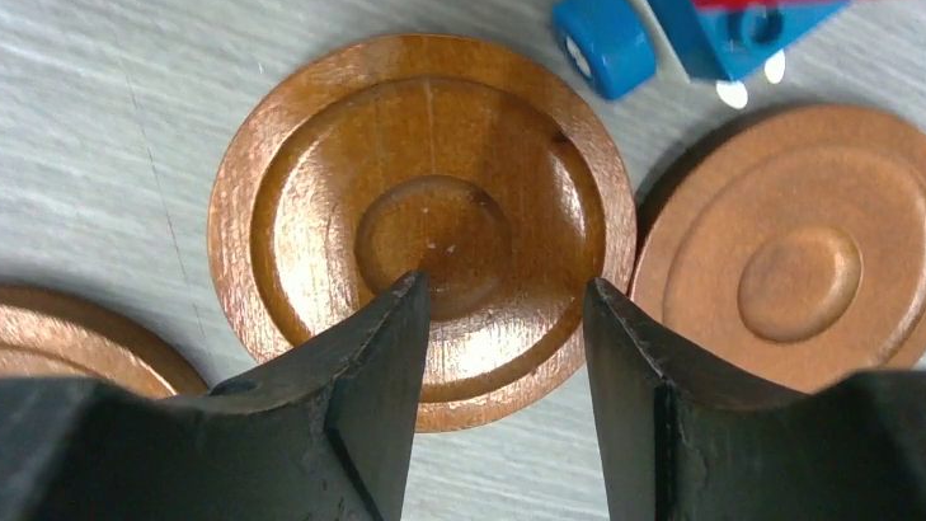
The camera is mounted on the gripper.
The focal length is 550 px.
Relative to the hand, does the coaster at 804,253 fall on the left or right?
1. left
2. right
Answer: 2. right
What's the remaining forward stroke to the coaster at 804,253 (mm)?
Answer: 17 millimeters
